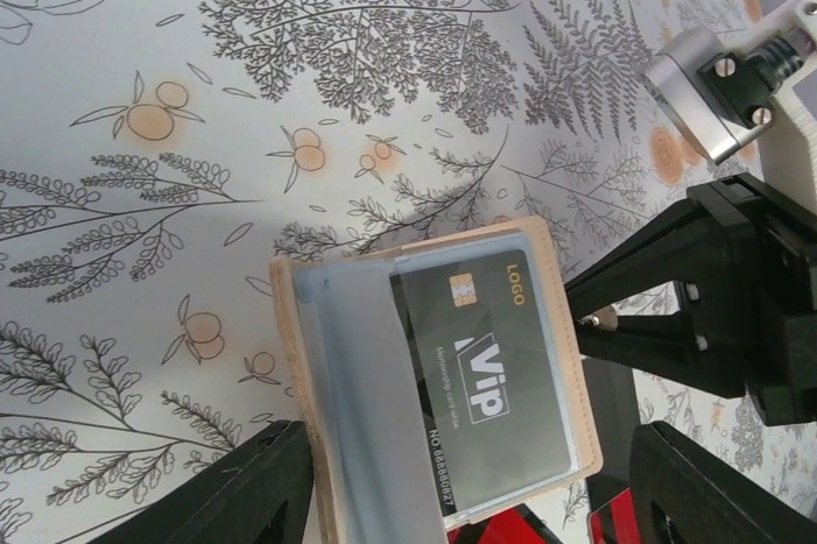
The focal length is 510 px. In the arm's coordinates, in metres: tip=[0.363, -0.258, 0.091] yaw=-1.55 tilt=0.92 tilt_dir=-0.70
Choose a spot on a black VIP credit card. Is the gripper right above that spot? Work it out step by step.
Black VIP credit card: pixel (466, 302)
Where the gripper would land: (368, 432)
Error right in the image ≈ 0.051 m
Error up in the image ≈ 0.039 m
Image right, in the arm's axes = (cos(yaw), sin(yaw)) = (cos(-1.55), sin(-1.55)) = (0.021, -1.000)
Image up, in the arm's axes = (-sin(yaw), cos(yaw)) = (1.000, 0.021)
Move = error right × image right + error up × image up = 0.051 × (0.021, -1.000) + 0.039 × (1.000, 0.021) = (0.040, -0.050) m
Target = tip + move = (0.363, -0.258) + (0.040, -0.050) = (0.403, -0.308) m
Distance to move = √(0.040² + (-0.050)²) = 0.064 m
Lined up (within 0.02 m)? 0.064 ≥ 0.02, so no
